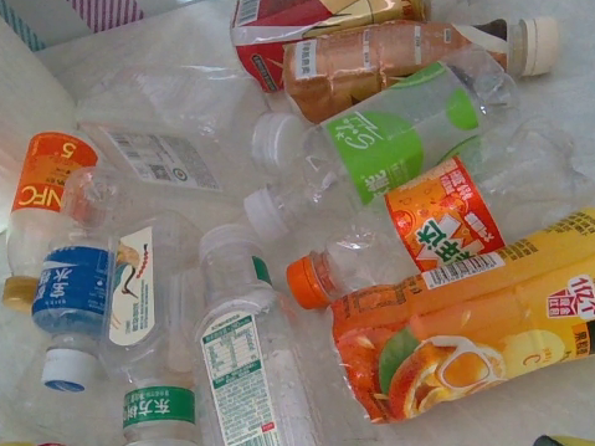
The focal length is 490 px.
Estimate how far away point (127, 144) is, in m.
0.358
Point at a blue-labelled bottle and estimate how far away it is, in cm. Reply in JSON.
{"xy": [67, 311], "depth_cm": 31.1}
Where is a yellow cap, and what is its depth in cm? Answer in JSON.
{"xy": [21, 286], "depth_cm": 36.8}
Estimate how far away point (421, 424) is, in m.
0.246
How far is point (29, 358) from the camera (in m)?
0.389
